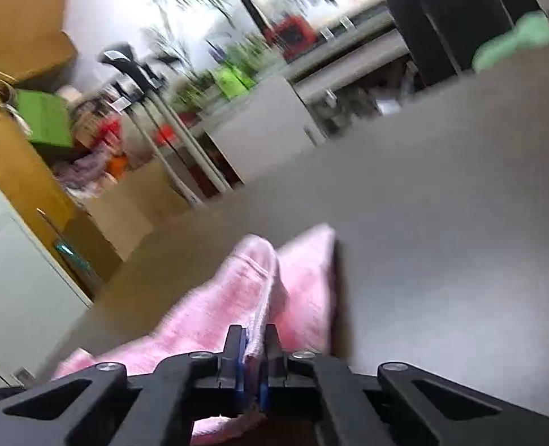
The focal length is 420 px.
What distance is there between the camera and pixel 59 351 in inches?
20.48

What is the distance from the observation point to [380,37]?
1.418 metres

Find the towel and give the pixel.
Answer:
(223, 310)

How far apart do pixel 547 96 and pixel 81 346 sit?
0.589 metres

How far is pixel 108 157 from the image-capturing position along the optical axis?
7.096ft

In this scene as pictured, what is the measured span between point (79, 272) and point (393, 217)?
54.89 inches

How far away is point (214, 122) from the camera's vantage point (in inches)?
66.90

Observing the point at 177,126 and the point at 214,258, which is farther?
the point at 177,126

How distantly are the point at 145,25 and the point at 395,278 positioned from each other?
233.3 centimetres

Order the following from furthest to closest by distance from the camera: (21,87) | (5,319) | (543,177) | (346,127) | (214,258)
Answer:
(21,87), (346,127), (5,319), (214,258), (543,177)

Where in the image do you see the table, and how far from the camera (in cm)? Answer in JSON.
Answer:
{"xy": [523, 237], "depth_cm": 20.8}

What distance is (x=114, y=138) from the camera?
7.124ft

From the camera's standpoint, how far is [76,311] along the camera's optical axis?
130.4 cm

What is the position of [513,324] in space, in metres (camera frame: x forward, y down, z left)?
(0.167, 0.045, -0.109)

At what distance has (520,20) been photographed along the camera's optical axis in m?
0.992

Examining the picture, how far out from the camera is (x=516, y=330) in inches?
6.41

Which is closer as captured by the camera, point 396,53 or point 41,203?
point 396,53

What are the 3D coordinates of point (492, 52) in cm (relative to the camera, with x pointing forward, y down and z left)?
(97.9, -46.7, -59.6)

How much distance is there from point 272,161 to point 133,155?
78.9 cm
